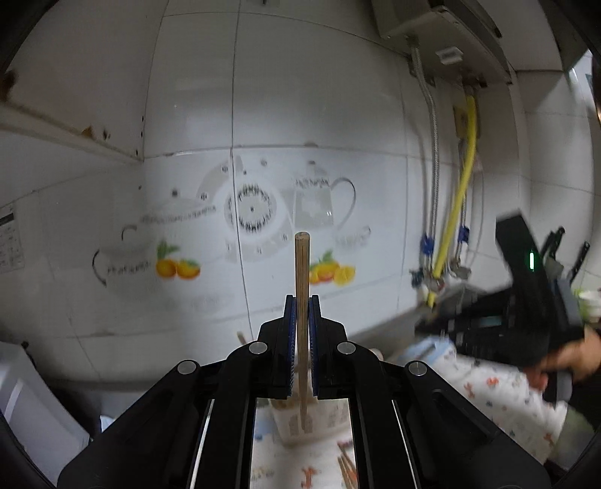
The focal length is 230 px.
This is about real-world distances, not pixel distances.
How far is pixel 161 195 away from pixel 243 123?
147 millimetres

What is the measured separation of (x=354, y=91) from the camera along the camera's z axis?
333 mm

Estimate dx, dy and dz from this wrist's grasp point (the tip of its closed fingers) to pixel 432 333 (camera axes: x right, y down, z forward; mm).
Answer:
(133, 57, 68)

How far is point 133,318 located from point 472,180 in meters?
0.861

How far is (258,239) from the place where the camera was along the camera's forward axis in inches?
12.95

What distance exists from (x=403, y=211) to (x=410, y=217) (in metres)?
0.029

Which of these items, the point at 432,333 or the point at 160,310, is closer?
the point at 432,333

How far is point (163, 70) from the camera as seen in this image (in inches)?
8.22

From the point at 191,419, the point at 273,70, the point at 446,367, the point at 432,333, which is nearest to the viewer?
the point at 191,419

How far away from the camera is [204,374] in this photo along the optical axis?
2.72 inches

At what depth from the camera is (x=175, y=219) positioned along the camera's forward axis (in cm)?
27.4

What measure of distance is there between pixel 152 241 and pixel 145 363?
0.221m

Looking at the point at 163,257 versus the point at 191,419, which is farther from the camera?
the point at 163,257

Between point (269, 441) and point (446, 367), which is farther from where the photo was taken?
point (446, 367)

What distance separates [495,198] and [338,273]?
0.512 meters

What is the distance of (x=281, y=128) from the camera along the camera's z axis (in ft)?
0.994

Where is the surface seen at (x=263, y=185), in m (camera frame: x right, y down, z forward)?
(-0.055, -0.081, 0.313)

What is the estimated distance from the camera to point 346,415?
0.296 metres

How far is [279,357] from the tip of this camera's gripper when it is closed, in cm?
5.5

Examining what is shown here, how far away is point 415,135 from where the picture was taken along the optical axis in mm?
409

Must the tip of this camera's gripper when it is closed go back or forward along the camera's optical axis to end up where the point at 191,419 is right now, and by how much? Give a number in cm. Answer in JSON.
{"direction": "back", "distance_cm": 8.2}

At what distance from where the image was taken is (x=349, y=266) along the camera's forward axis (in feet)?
1.337

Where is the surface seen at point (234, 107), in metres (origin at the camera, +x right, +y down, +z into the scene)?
(-0.094, -0.186, 0.269)

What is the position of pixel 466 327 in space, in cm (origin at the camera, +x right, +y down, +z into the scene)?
(15.4, 7.9, 16.7)

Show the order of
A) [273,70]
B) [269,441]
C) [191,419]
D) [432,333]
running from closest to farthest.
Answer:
[191,419] < [432,333] < [273,70] < [269,441]

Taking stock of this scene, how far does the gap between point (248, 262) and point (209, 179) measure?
130 millimetres

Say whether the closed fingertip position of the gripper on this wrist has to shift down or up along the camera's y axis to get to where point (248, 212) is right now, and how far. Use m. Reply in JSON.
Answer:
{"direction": "up", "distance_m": 0.078}
